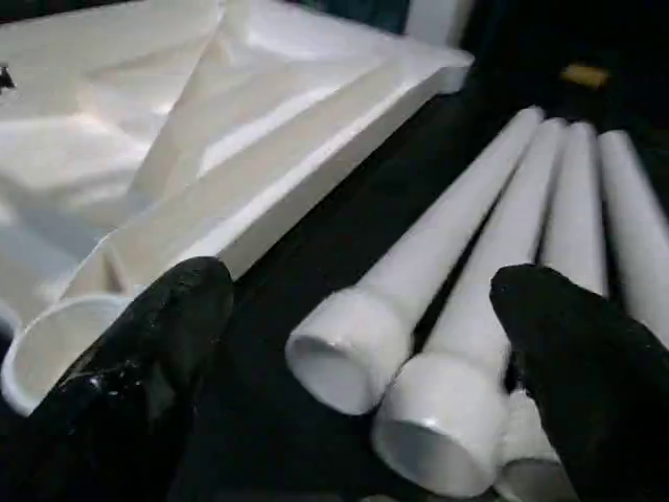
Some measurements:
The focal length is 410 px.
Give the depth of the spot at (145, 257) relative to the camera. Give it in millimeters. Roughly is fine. About 222 mm
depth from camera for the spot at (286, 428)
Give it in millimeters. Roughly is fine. About 191 mm
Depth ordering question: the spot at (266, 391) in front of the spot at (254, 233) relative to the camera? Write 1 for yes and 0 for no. 1
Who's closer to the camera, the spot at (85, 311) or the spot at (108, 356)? The spot at (108, 356)
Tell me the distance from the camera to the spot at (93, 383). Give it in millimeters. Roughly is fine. About 59 mm
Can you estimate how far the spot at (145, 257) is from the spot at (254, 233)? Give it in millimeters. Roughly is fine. About 61 mm
